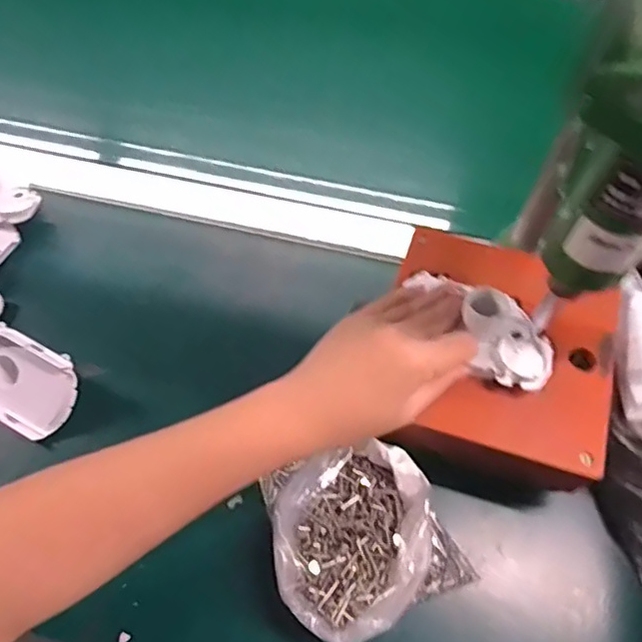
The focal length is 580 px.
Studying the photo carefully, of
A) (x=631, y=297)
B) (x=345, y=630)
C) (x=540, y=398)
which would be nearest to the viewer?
(x=345, y=630)

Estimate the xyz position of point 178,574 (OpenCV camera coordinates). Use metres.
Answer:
(-0.095, 0.168, 0.383)

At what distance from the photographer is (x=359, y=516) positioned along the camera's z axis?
0.372 metres

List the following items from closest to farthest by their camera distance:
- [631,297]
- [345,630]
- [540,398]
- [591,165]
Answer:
[591,165], [345,630], [540,398], [631,297]

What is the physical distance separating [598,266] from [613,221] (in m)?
0.025

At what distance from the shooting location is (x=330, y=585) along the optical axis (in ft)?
1.147

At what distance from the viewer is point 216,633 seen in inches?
14.57

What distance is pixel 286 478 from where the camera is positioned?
38.3 cm

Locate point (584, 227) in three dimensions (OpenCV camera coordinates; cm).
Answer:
(11.9, -4.2, 26.4)

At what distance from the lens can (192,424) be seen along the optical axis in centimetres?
33.0

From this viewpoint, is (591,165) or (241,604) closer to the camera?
(591,165)

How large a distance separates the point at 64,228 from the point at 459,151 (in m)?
0.821

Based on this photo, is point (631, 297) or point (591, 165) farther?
point (631, 297)

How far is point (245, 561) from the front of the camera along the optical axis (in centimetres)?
38.9

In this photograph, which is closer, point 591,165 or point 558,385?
point 591,165

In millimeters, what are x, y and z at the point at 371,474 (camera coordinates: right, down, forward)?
(34, 101, 383)

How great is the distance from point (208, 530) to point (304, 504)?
0.256ft

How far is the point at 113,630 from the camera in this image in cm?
36.3

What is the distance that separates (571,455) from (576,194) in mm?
168

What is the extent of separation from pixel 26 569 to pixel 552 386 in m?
0.316

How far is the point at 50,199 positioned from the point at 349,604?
419 millimetres

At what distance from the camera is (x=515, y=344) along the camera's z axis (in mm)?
377

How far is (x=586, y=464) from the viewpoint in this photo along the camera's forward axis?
0.350 metres
